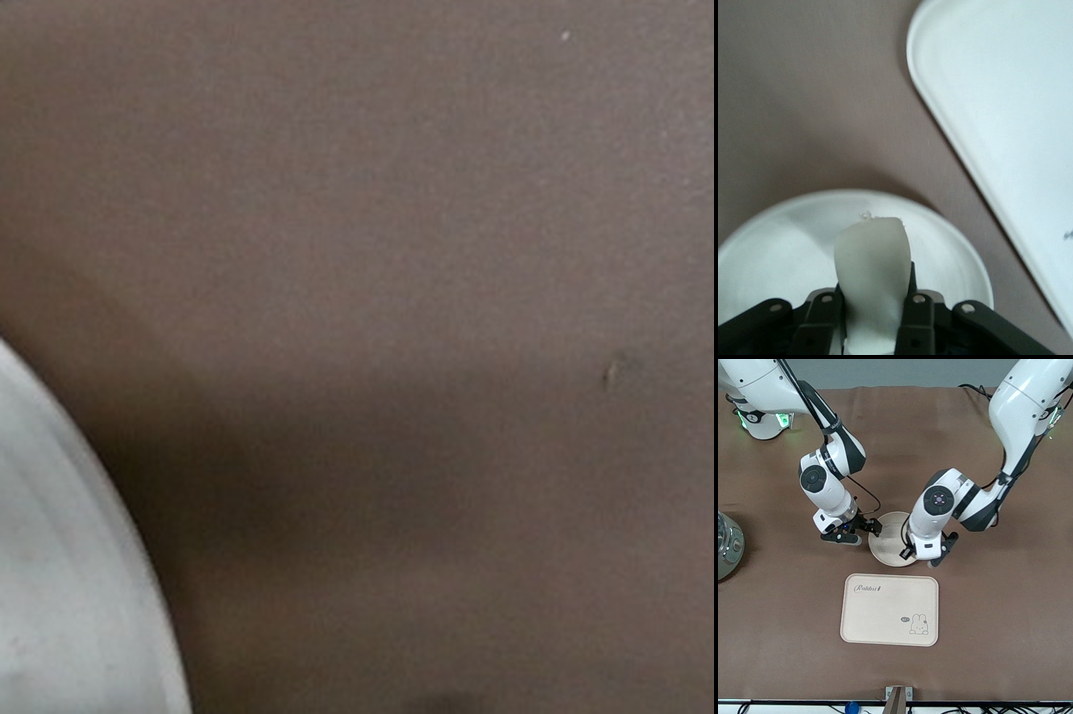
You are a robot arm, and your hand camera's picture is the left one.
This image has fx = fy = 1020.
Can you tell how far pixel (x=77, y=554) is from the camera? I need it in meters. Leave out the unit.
0.176

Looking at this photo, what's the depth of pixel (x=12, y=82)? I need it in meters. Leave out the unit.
0.180

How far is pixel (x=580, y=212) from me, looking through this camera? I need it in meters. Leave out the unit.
0.165

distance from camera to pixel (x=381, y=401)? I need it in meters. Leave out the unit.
0.173

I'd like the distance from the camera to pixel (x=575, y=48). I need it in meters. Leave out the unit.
0.162

